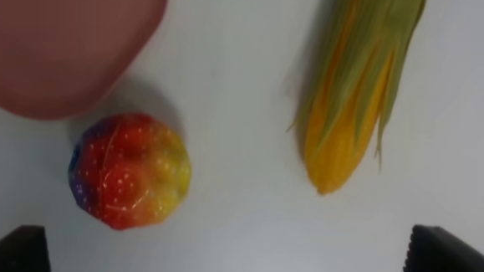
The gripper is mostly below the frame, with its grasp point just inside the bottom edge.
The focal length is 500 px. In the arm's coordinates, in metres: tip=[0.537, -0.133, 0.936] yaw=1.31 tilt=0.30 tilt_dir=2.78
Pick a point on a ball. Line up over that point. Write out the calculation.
Ball: at (129, 170)
Going straight down, the gripper lands at: (212, 163)
Error right in the picture ≈ -0.043 m
Error up in the picture ≈ 0.002 m
Picture right, in the arm's axes = (cos(yaw), sin(yaw)) = (cos(1.31), sin(1.31)) = (0.258, 0.966)
Picture up, in the arm's axes = (-sin(yaw), cos(yaw)) = (-0.966, 0.258)
Move = error right × picture right + error up × picture up = -0.043 × (0.258, 0.966) + 0.002 × (-0.966, 0.258) = (-0.013, -0.041) m
New position = tip + move = (0.537, -0.133) + (-0.013, -0.041) = (0.524, -0.174) m
Distance to move = √((-0.013)² + (-0.041)²) = 0.043 m
Lined up to begin with (within 0.02 m)? 0.043 ≥ 0.02, so no
